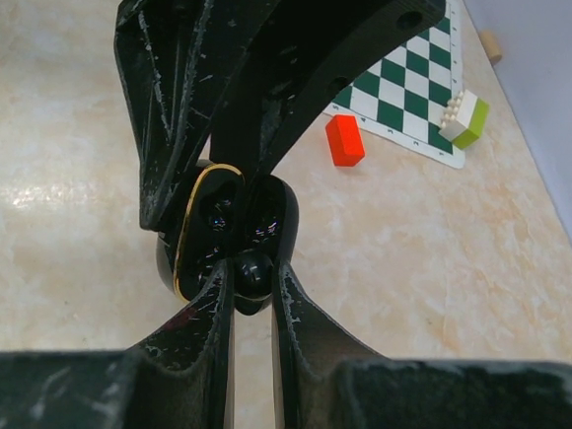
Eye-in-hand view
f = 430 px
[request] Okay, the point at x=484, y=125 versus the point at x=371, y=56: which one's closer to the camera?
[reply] the point at x=371, y=56
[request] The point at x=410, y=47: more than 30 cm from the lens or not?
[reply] yes
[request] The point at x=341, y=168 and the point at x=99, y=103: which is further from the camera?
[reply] the point at x=341, y=168
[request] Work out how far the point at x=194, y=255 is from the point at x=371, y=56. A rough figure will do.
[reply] 9 cm
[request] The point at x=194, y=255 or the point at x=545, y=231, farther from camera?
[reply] the point at x=545, y=231
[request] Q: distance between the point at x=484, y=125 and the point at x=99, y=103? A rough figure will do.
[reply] 49 cm
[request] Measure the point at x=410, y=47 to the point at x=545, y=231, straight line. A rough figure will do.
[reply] 30 cm
